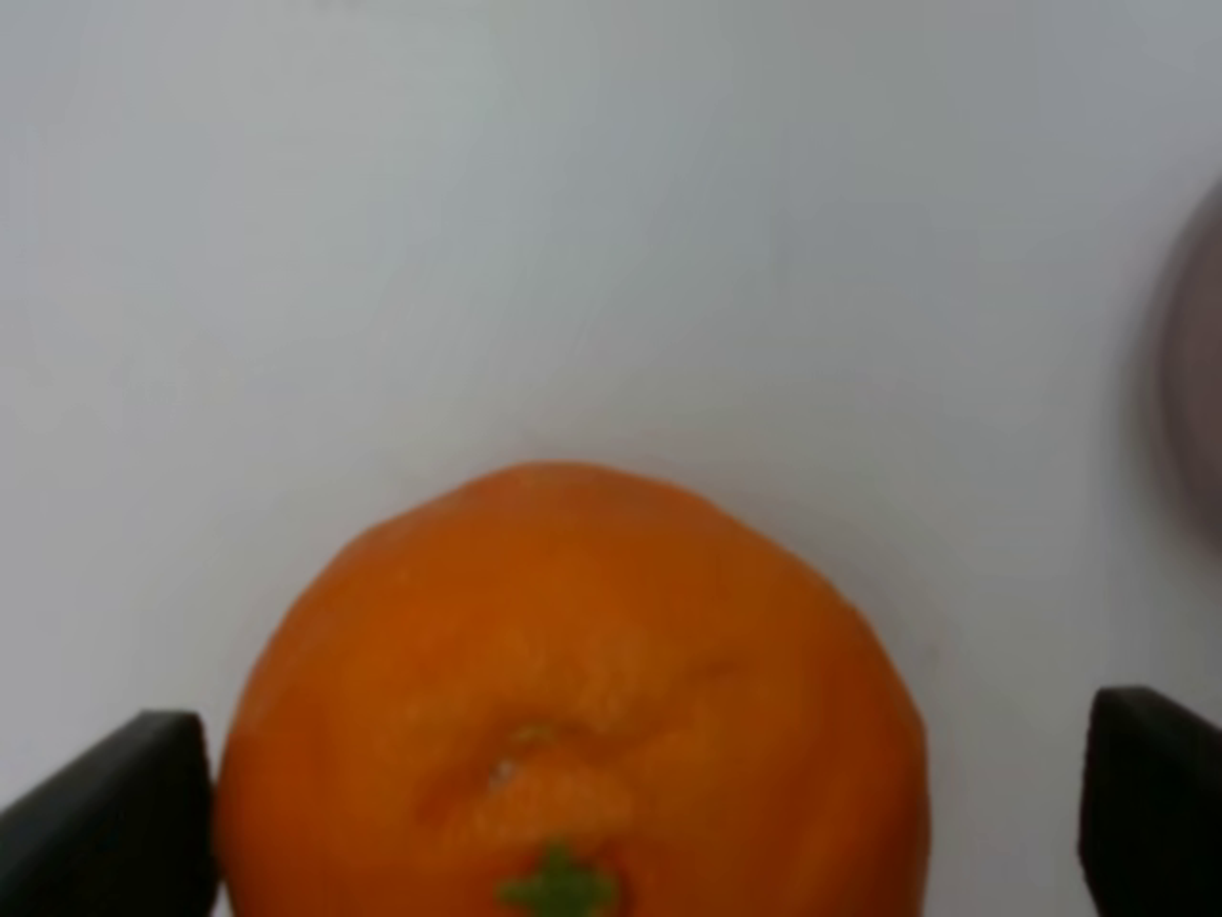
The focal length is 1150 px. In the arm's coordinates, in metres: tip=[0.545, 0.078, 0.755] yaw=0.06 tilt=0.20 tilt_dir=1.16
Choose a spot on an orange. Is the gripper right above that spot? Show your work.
Orange: at (575, 690)
Spot straight below the gripper: (653, 762)
Gap right in the image ≈ -0.009 m
Gap up in the image ≈ 0.017 m
Image right, in the arm's axes = (cos(yaw), sin(yaw)) = (cos(0.06), sin(0.06)) = (0.998, 0.060)
Image up, in the arm's axes = (-sin(yaw), cos(yaw)) = (-0.060, 0.998)
Move = gap right * image right + gap up * image up = -0.009 * (0.998, 0.060) + 0.017 * (-0.060, 0.998) = (-0.010, 0.016) m
Goal = tip + move = (0.545, 0.078) + (-0.010, 0.016) = (0.535, 0.094) m
Length of the move = sqrt((-0.010)^2 + 0.016^2) = 0.019 m
Lined up (within 0.02 m)? 0.019 < 0.02, so yes
